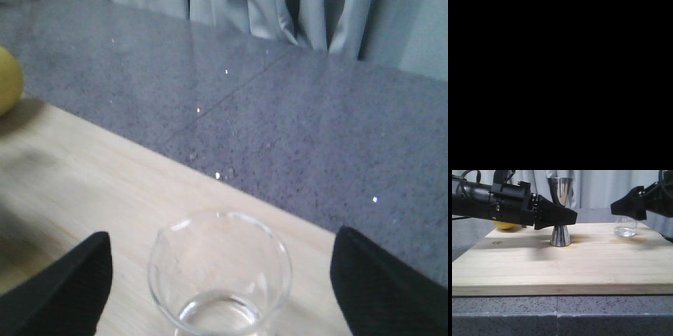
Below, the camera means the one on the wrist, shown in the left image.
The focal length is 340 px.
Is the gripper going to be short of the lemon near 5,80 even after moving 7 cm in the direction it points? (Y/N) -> Y
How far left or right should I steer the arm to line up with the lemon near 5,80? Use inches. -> 6.7 in left, approximately.
